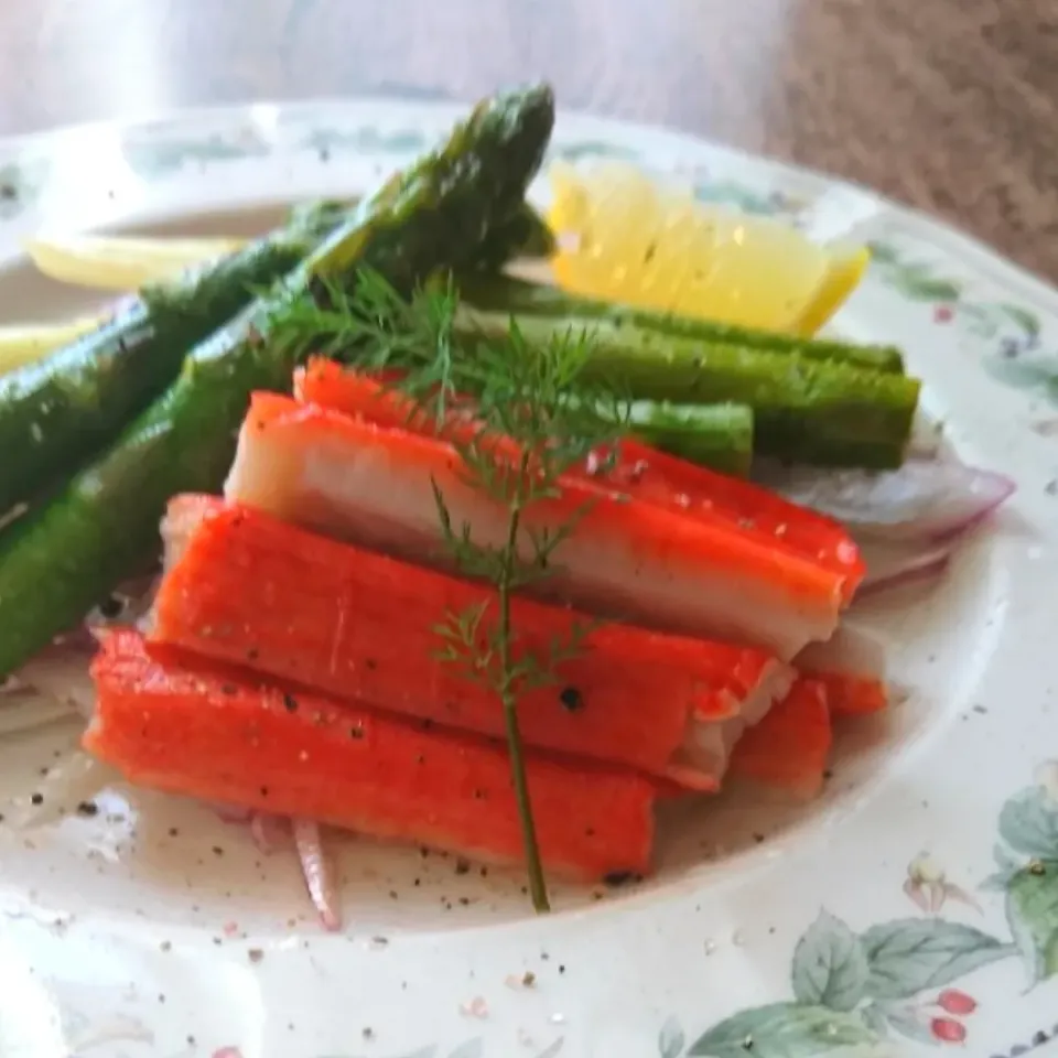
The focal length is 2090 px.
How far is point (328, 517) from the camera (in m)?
0.26
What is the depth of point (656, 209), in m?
0.32
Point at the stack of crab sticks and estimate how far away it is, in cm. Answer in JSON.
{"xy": [416, 730], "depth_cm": 25.4}
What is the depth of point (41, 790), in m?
0.26
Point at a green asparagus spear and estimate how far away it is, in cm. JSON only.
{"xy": [752, 381], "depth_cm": 28.5}
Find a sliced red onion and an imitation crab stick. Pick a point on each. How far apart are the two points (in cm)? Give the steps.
Sliced red onion: at (895, 497), depth ≈ 28.8 cm
Imitation crab stick: at (400, 641), depth ≈ 25.2 cm
Gap across the image ≈ 6.8 cm
Depth gap = 28.8 - 25.2 = 3.6 cm
Straight-line distance = sqrt(gap across the image^2 + depth gap^2) = sqrt(6.8^2 + 3.6^2) = 7.7 cm
